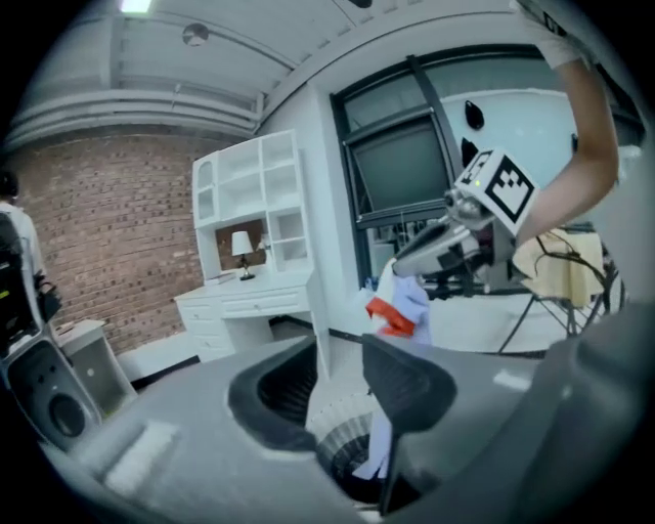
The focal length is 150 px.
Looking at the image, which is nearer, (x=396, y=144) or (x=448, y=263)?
(x=448, y=263)

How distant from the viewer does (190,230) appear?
117.9cm

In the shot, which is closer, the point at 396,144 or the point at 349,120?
the point at 396,144

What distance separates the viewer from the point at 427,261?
0.554 feet

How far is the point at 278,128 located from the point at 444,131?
167.0 centimetres

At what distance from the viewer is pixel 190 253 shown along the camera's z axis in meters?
1.181

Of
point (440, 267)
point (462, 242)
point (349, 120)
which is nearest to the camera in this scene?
point (462, 242)

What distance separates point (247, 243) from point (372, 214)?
105.4 centimetres

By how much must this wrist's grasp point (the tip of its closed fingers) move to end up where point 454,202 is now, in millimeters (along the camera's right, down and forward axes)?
(144, -127, 51)

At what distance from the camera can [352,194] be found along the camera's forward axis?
1.355 meters

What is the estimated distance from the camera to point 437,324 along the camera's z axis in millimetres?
928

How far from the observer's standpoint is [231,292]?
836mm

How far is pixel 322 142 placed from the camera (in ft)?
3.693

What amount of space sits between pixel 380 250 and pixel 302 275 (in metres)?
0.892

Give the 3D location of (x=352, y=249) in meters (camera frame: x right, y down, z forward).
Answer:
(0.162, -0.096, 1.403)

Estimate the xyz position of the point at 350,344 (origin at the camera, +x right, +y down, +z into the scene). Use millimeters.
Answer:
(139, 756, 1276)

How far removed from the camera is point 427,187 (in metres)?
1.138

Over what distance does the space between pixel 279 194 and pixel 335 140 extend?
73.9 centimetres

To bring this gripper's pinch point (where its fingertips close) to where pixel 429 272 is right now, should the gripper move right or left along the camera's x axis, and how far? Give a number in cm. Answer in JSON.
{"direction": "right", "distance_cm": 10.8}

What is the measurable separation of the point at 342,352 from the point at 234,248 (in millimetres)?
1208

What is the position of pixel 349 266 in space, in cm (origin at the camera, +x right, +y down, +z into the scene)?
(12.9, 6.1, 135.1)

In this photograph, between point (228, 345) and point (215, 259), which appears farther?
point (215, 259)

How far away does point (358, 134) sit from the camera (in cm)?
117.2

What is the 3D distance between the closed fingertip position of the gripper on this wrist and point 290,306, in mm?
768

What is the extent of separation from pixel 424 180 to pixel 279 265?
1396 mm

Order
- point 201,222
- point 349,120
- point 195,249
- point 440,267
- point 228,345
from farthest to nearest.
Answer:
point 349,120 → point 195,249 → point 201,222 → point 228,345 → point 440,267

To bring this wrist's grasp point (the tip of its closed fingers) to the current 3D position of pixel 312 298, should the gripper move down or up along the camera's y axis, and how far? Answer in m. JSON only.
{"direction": "down", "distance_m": 0.174}
